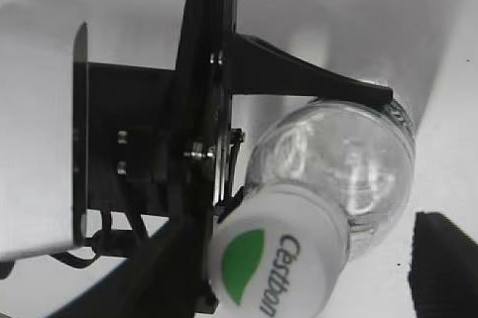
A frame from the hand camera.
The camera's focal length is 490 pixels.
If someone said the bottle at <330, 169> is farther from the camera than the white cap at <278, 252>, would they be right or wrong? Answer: right
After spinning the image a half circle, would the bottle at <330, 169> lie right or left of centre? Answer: left
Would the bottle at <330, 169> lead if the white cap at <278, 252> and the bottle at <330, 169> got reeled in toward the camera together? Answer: no
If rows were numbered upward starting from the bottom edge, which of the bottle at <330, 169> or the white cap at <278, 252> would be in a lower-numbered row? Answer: the white cap
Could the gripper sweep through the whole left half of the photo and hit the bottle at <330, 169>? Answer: no
